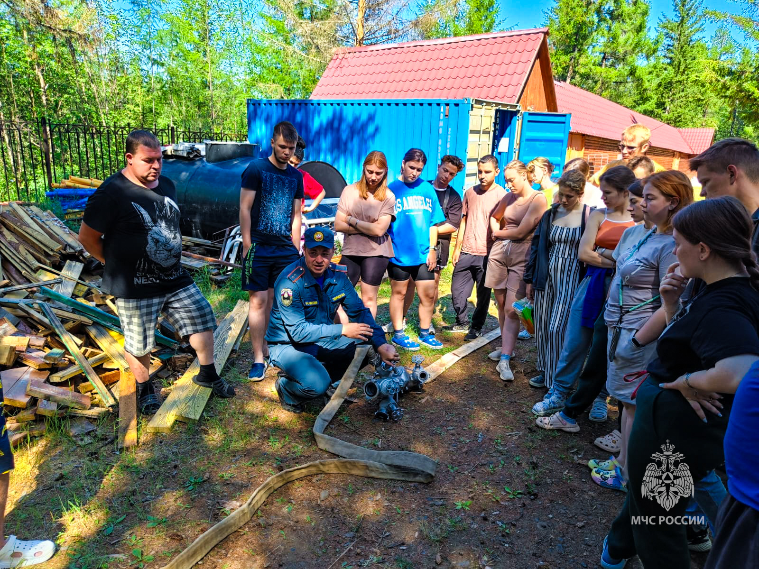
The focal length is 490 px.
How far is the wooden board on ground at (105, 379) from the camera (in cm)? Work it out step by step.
Opposite edges: (77, 388), (120, 374)
True span: about 37.0 cm
Span in pixels = sqrt((120 - 77)^2 + (388 - 374)^2) = 45 px
Distance = focal length * true span / span in pixels = 490 * 37.0 / 45 = 402.9 cm
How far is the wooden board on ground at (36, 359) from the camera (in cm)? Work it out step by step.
Opposite edges: (18, 354), (51, 366)
True span: about 26.5 cm
Span in pixels = sqrt((51 - 18)^2 + (366 - 354)^2) = 35 px
Distance = focal length * true span / span in pixels = 490 * 26.5 / 35 = 371.0 cm
